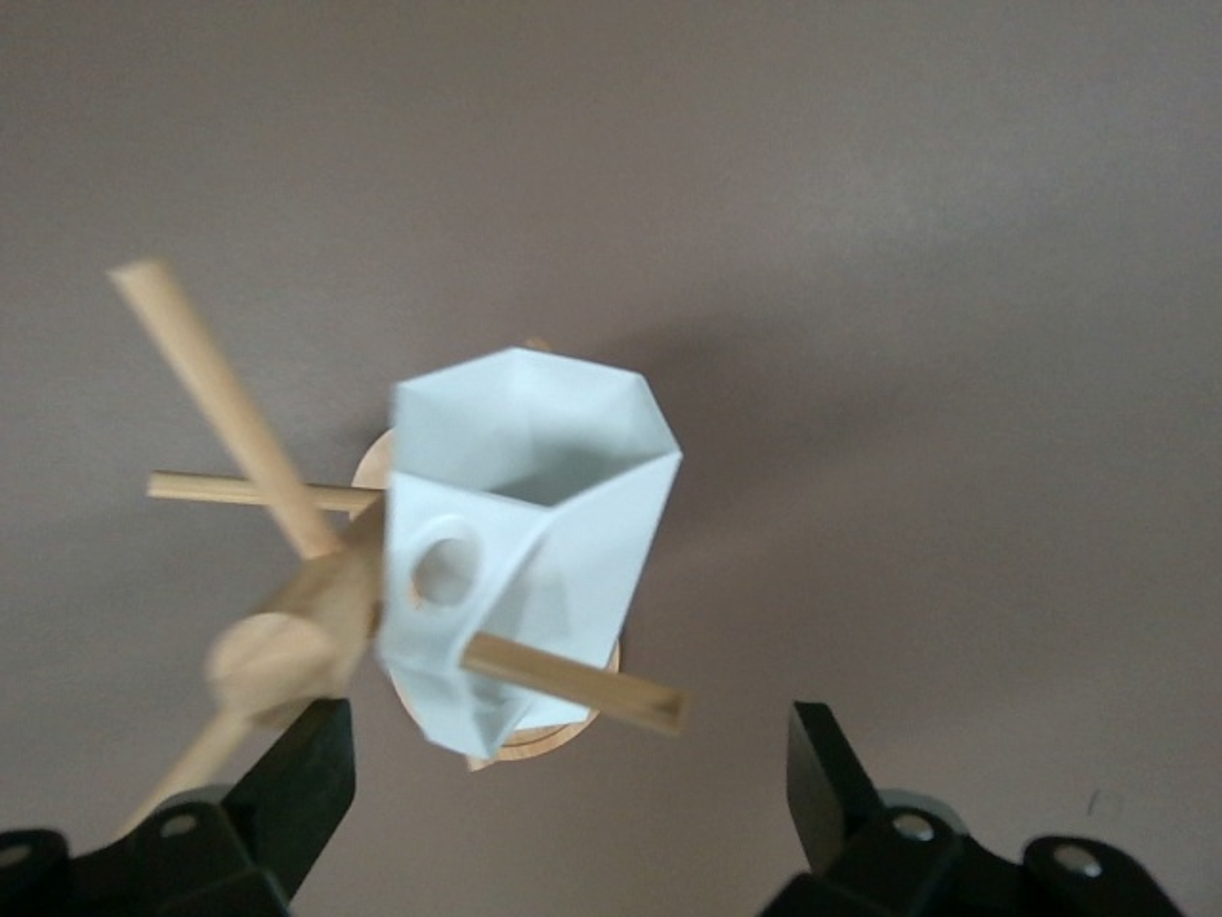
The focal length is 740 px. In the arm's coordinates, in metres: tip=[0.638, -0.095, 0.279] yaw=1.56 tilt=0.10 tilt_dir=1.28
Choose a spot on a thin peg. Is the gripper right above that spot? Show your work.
Thin peg: pixel (575, 684)
Going straight down, the gripper lands at: (564, 663)
Error right in the image ≈ 0.002 m
Error up in the image ≈ 0.013 m, after correcting for the viewing angle (in raw pixels, the point is below the landing spot)
Image right, in the arm's axes = (cos(yaw), sin(yaw)) = (cos(1.56), sin(1.56)) = (0.011, 1.000)
Image up, in the arm's axes = (-sin(yaw), cos(yaw)) = (-1.000, 0.011)
Move = error right · image right + error up · image up = 0.002 · (0.011, 1.000) + 0.013 · (-1.000, 0.011) = (-0.013, 0.002) m
Target = tip + move = (0.638, -0.095) + (-0.013, 0.002) = (0.625, -0.093) m
Distance to move = √((-0.013)² + 0.002²) = 0.013 m
Lined up (within 0.02 m)? 0.013 < 0.02, so yes
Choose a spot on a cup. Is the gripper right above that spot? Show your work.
Cup: pixel (526, 526)
Going straight down, the gripper lands at: (564, 663)
Error right in the image ≈ -0.008 m
Error up in the image ≈ 0.046 m
Image right, in the arm's axes = (cos(yaw), sin(yaw)) = (cos(1.56), sin(1.56)) = (0.011, 1.000)
Image up, in the arm's axes = (-sin(yaw), cos(yaw)) = (-1.000, 0.011)
Move = error right · image right + error up · image up = -0.008 · (0.011, 1.000) + 0.046 · (-1.000, 0.011) = (-0.046, -0.007) m
Target = tip + move = (0.638, -0.095) + (-0.046, -0.007) = (0.592, -0.102) m
Distance to move = √((-0.046)² + (-0.007)²) = 0.047 m
Lined up (within 0.02 m)? 0.047 ≥ 0.02, so no
